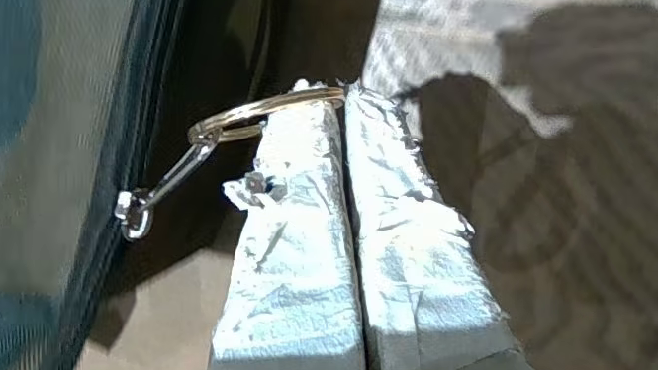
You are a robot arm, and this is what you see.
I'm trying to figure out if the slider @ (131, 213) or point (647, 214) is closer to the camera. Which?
The slider @ (131, 213), I think.

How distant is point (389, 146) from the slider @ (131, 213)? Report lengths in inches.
I'd say 2.9 inches.

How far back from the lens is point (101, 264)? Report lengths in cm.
15.1 centimeters or so.

